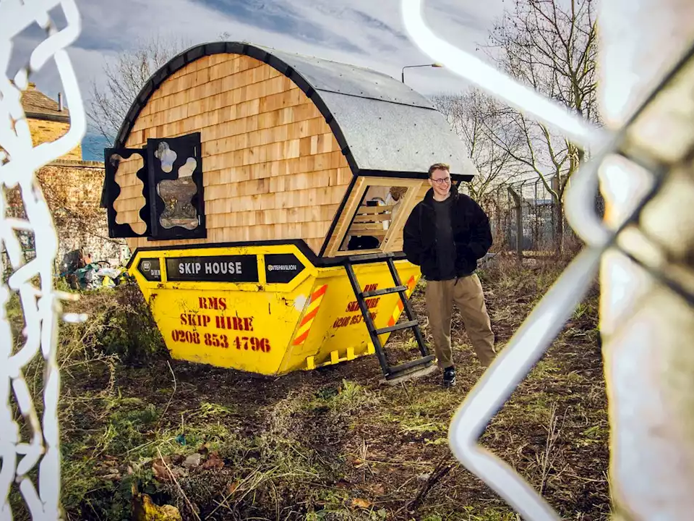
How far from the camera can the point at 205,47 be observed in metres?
6.45

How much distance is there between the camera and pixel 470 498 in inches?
143

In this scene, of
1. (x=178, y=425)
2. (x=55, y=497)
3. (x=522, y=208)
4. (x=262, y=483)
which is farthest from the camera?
(x=522, y=208)

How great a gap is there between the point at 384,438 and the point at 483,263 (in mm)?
10380

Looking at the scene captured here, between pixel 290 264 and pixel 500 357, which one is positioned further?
pixel 290 264

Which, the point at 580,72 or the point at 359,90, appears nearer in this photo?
the point at 359,90

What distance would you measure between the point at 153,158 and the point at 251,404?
2.63 meters

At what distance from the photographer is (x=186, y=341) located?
23.3 feet

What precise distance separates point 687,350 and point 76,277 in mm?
16129

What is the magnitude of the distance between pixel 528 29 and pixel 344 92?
819 cm

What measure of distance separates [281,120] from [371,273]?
173 centimetres

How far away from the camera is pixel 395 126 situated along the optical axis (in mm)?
5884

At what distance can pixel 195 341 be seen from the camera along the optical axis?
700cm

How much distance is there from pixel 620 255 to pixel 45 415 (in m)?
1.76

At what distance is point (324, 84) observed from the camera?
565cm

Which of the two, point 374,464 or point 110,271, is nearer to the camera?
point 374,464

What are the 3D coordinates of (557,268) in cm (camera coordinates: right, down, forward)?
(370, 13, 1151)

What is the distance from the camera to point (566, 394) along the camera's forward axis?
5.60m

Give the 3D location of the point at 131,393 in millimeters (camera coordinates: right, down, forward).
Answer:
(-2100, 1294, 6258)

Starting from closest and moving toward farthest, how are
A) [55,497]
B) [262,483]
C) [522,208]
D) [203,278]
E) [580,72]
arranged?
[55,497]
[262,483]
[203,278]
[580,72]
[522,208]

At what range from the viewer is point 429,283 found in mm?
5688

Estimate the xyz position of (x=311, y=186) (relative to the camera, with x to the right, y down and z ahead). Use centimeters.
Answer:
(-32, -65, 570)

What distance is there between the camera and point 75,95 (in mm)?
1751
